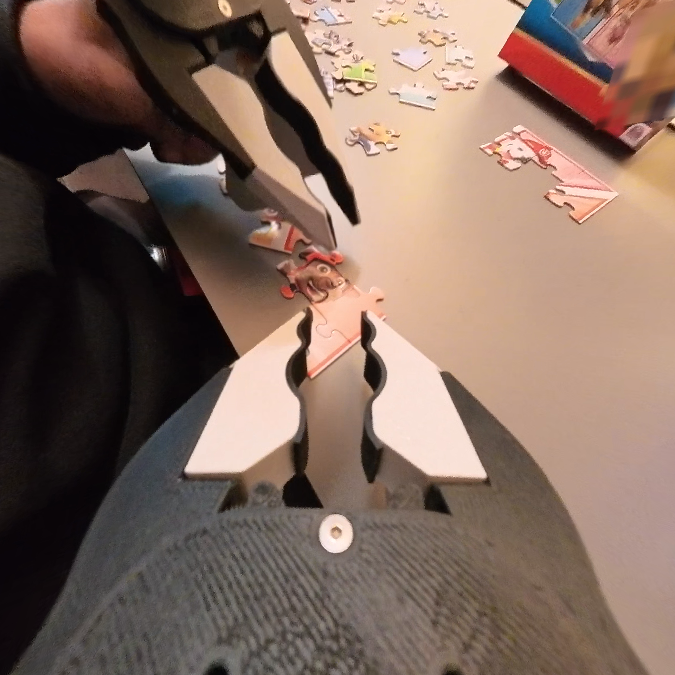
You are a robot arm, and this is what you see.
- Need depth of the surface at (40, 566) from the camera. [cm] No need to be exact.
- The depth is 13 centimetres.
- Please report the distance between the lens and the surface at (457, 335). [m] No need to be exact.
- The depth is 0.19 metres.
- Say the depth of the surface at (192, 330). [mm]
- I'd say 210 millimetres.
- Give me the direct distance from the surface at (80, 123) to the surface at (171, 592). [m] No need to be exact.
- About 0.24 metres, straight-line.
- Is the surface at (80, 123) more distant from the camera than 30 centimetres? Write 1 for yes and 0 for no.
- 0
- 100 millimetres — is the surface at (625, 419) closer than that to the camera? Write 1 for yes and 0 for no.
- 0
